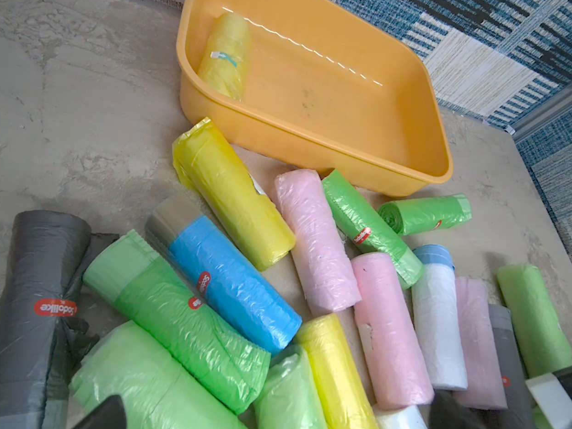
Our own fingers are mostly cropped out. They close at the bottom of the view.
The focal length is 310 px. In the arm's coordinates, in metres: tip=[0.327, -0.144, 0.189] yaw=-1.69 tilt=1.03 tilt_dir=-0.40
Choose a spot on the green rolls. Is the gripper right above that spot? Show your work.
Green rolls: at (177, 407)
Spot straight below the gripper: (196, 408)
Gap right in the picture ≈ -0.012 m
Gap up in the picture ≈ 0.001 m
Picture right, in the arm's axes = (cos(yaw), sin(yaw)) = (cos(-1.69), sin(-1.69)) = (-0.119, -0.993)
Picture up, in the arm's axes = (-sin(yaw), cos(yaw)) = (0.993, -0.119)
Move = gap right · picture right + gap up · picture up = -0.012 · (-0.119, -0.993) + 0.001 · (0.993, -0.119) = (0.002, 0.012) m
Target = tip + move = (0.327, -0.144) + (0.002, 0.012) = (0.329, -0.132) m
Distance to move = √(0.002² + 0.012²) = 0.012 m
Lined up (within 0.02 m)? 0.012 < 0.02, so yes
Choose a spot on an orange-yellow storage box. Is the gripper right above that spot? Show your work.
Orange-yellow storage box: at (329, 89)
Spot straight below the gripper: (196, 408)
Gap right in the picture ≈ 0.151 m
Gap up in the picture ≈ 0.388 m
Picture right, in the arm's axes = (cos(yaw), sin(yaw)) = (cos(-1.69), sin(-1.69)) = (-0.119, -0.993)
Picture up, in the arm's axes = (-sin(yaw), cos(yaw)) = (0.993, -0.119)
Move = gap right · picture right + gap up · picture up = 0.151 · (-0.119, -0.993) + 0.388 · (0.993, -0.119) = (0.367, -0.196) m
Target = tip + move = (0.327, -0.144) + (0.367, -0.196) = (0.694, -0.340) m
Distance to move = √(0.367² + (-0.196)²) = 0.416 m
Lined up (within 0.02 m)? 0.416 ≥ 0.02, so no
